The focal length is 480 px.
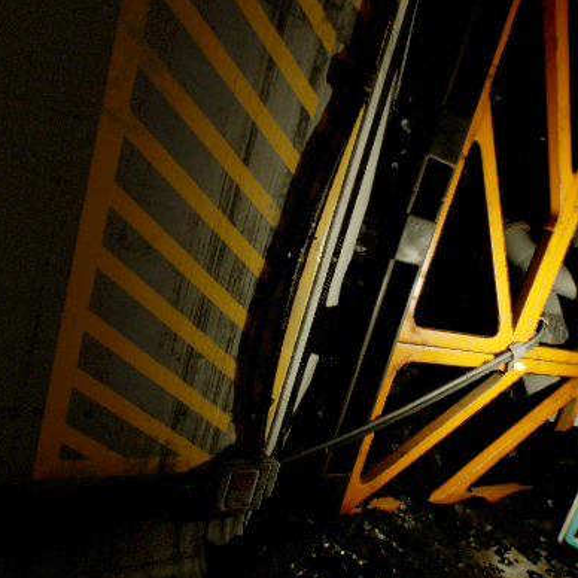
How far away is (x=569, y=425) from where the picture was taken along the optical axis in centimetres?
798

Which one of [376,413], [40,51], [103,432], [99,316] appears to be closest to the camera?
[40,51]

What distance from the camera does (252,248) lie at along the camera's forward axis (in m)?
4.06

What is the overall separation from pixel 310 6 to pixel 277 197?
1.45m

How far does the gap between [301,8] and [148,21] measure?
1.21 metres

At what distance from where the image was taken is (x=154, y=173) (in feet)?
11.4

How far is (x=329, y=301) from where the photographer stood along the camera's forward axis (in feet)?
20.1

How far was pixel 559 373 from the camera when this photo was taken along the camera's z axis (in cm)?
731

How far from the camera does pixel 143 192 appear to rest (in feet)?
11.4

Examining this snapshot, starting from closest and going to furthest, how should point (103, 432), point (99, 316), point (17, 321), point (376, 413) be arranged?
point (17, 321)
point (99, 316)
point (103, 432)
point (376, 413)

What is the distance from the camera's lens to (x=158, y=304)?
377 centimetres

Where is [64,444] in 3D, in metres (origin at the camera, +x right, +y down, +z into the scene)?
(-1.80, 1.25, 3.68)

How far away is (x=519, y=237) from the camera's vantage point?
8.23 meters

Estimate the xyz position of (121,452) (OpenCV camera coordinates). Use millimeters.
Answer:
(-1437, 1397, 3948)

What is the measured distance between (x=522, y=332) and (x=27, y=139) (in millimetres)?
6126

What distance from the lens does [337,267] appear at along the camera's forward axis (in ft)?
18.8

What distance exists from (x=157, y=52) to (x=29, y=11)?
785 millimetres

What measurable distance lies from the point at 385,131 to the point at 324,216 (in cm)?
241

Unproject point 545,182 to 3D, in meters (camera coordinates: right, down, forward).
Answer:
(4.30, -1.77, 8.31)

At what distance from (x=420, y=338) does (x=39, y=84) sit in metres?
4.40

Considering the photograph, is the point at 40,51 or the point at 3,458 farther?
the point at 3,458

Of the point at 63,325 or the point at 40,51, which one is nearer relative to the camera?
the point at 40,51

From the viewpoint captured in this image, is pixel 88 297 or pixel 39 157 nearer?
pixel 39 157
